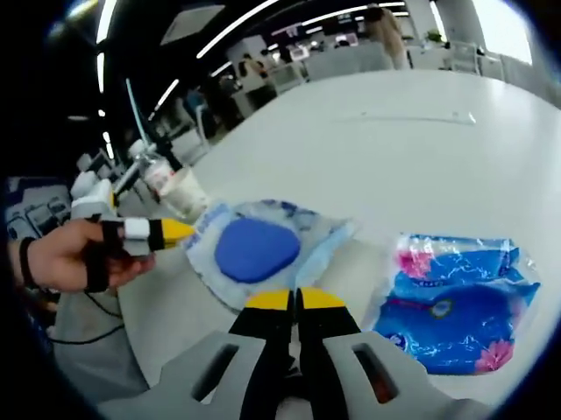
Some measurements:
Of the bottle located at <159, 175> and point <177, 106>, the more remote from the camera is point <177, 106>.
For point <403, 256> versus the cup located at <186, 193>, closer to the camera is point <403, 256>.
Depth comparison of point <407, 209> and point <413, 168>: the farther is point <413, 168>.
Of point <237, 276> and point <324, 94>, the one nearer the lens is point <237, 276>.
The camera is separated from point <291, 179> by 10.4 inches.
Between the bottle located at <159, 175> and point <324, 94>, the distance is 22.1 inches.
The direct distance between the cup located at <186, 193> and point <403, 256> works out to 10.8 inches.
